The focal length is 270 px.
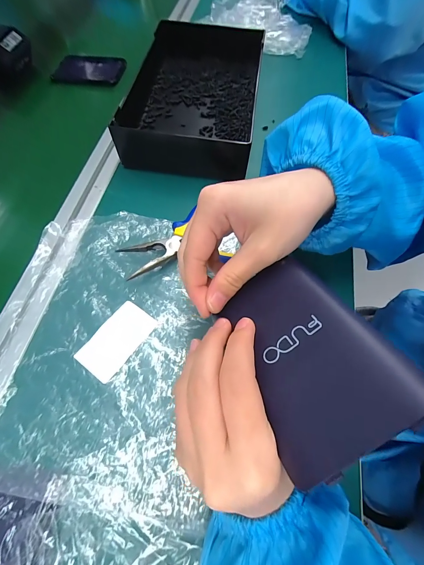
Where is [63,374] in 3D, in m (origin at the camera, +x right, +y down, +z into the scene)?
(-0.131, 0.081, 0.240)

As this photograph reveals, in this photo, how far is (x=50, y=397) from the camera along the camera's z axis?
23.0cm

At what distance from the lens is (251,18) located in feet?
1.668

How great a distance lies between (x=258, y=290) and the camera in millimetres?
175

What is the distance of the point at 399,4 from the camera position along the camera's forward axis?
16.75 inches

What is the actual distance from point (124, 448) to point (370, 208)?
255mm

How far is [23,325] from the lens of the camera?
0.840 ft

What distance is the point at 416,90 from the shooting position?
64.6 centimetres

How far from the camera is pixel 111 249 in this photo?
29.5 centimetres

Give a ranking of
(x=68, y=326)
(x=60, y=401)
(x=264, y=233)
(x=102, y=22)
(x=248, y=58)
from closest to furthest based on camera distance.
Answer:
(x=264, y=233) → (x=60, y=401) → (x=68, y=326) → (x=248, y=58) → (x=102, y=22)

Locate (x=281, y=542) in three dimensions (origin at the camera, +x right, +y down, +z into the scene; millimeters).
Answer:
(35, 131, 137)

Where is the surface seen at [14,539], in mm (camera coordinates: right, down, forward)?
(-128, 167, 176)

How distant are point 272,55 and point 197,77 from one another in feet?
0.501

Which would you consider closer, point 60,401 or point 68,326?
point 60,401

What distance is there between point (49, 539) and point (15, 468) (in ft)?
0.187

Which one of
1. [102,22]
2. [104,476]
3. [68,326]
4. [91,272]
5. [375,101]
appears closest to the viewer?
[104,476]

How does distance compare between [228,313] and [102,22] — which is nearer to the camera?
[228,313]

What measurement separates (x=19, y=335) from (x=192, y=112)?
36.2cm

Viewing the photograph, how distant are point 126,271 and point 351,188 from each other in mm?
215

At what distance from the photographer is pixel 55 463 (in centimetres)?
20.5

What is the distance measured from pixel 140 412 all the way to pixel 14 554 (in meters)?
0.105

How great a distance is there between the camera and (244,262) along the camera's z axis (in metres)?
0.173

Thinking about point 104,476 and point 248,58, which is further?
point 248,58
